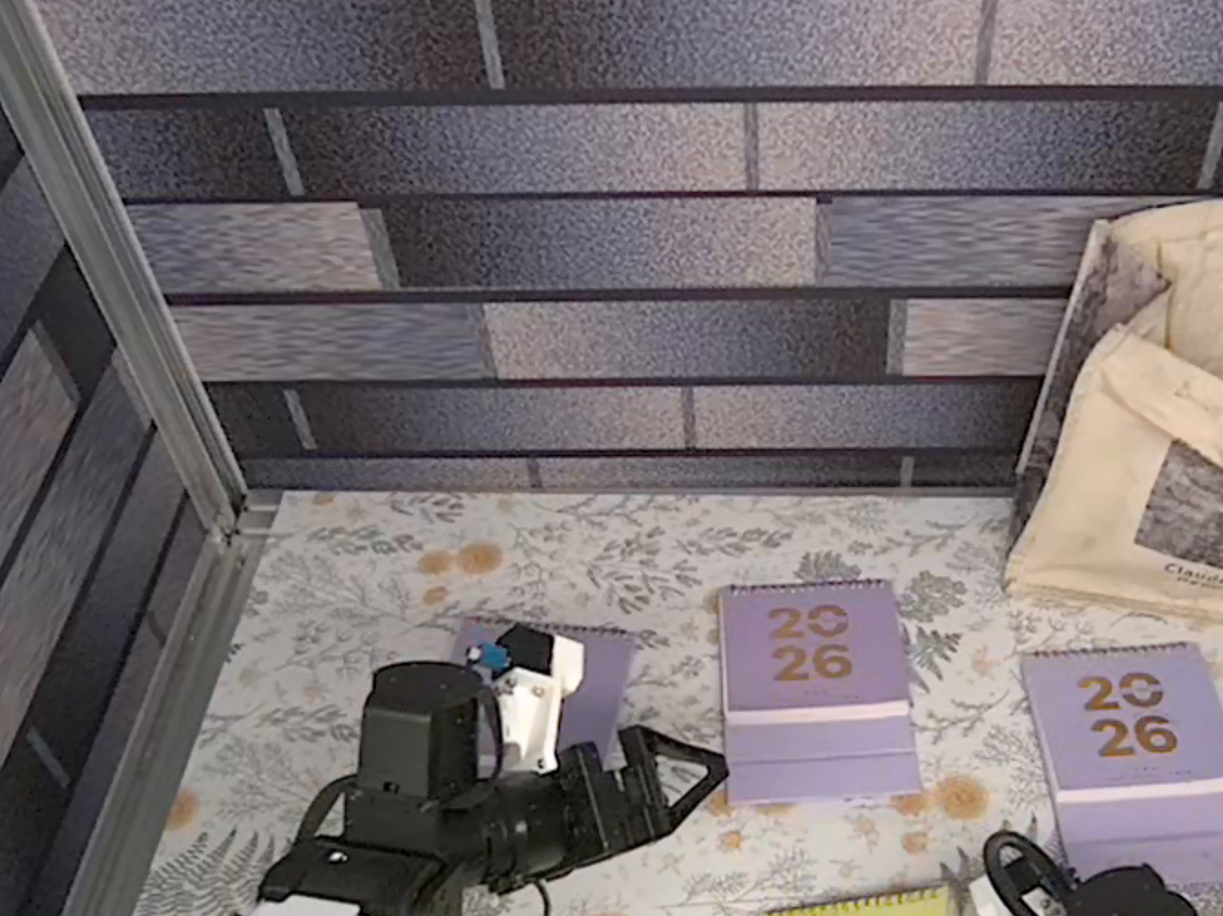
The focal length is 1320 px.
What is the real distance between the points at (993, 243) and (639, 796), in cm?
58.3
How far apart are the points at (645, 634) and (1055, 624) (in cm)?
35.5
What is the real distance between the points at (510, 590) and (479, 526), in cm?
8.4
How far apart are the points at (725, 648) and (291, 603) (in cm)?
38.7
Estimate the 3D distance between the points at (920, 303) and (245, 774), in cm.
67.4
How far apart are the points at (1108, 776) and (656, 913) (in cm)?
36.4
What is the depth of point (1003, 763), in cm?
105.6
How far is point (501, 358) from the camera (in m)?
1.159
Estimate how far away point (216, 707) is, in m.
1.090
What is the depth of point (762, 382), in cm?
118.7
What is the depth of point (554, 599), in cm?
116.2
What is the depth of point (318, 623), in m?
1.144
